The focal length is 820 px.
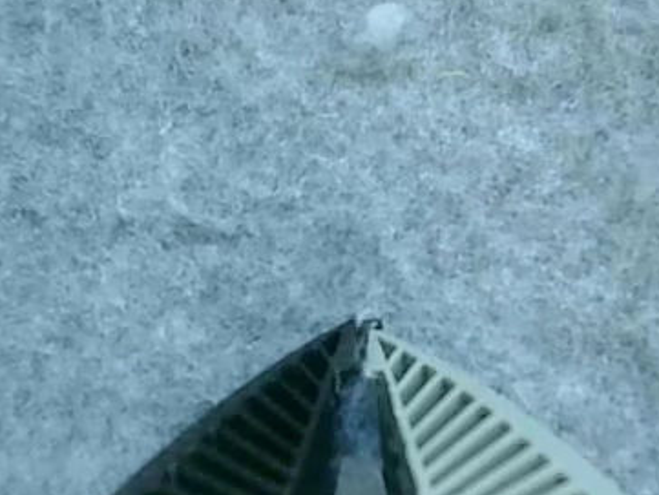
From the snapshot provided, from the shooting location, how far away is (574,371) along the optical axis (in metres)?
0.127

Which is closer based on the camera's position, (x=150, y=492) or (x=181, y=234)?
(x=150, y=492)

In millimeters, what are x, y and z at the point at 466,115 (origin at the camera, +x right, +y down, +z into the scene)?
(22, -21, 131)

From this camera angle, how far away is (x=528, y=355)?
0.129m

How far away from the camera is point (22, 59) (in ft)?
0.489

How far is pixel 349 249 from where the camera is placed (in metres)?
0.135

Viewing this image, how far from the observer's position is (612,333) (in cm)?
12.6

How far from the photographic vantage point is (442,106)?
132mm

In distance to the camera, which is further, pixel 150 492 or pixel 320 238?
pixel 320 238

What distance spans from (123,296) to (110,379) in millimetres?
14

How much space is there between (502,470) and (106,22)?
0.101m

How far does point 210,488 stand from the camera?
9.6cm

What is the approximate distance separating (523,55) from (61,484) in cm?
10.5

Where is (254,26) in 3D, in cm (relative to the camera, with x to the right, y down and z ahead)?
(-1.3, -3.7, 13.9)

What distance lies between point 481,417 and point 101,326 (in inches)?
2.81

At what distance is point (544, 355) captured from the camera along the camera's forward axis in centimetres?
12.8

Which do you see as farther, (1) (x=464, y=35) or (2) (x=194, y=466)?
(1) (x=464, y=35)

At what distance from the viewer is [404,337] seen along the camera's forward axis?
13.3cm

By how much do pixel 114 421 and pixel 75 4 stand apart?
72mm

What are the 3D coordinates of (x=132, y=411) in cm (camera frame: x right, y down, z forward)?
(-3.3, 2.8, 14.3)

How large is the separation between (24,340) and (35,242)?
0.017m
